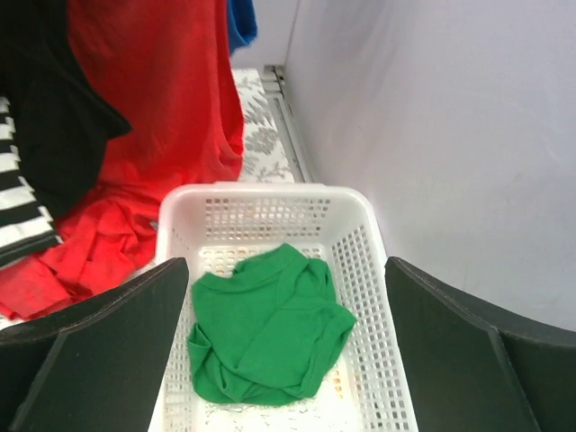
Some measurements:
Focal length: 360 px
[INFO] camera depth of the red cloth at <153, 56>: 34.9 centimetres
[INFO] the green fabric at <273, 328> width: 19.0 centimetres
